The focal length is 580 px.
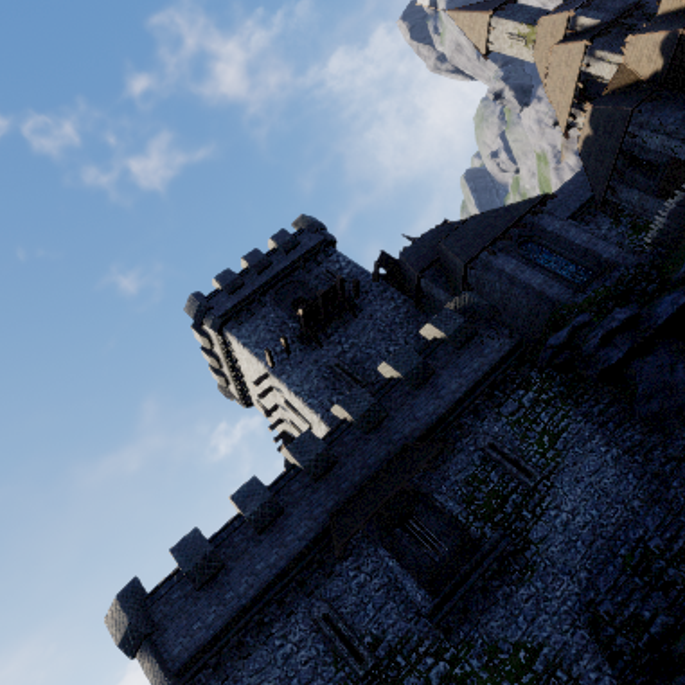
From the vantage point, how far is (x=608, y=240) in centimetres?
3135

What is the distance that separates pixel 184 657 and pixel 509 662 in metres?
10.9

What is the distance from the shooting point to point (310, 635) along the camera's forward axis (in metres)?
21.7

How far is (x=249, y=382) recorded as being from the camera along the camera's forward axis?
40643mm

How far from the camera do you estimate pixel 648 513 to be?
23510 millimetres

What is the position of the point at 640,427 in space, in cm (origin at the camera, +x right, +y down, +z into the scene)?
(1154, 310, 2540)

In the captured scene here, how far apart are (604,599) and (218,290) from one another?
26.4 metres

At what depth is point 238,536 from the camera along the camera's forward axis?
23.3 m

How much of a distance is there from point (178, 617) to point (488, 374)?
52.3 ft

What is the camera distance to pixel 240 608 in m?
21.9

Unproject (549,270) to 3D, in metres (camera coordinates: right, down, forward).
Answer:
(10.08, -3.80, 30.35)

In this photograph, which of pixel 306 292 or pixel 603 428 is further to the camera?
pixel 306 292

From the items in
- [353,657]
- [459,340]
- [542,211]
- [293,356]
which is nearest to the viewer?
[353,657]

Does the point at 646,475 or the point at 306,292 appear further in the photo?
the point at 306,292

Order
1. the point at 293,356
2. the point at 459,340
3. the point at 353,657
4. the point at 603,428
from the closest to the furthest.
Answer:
the point at 353,657
the point at 603,428
the point at 459,340
the point at 293,356

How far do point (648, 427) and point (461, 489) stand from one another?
7831 millimetres

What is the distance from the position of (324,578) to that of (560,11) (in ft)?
134

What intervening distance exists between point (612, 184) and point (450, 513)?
2337 cm

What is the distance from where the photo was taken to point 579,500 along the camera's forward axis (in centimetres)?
2408

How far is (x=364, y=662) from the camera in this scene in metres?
21.1

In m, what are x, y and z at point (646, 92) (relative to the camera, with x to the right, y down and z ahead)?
(16.43, -13.91, 32.95)

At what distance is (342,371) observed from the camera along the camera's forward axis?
112 feet

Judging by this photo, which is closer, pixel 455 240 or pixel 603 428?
pixel 603 428
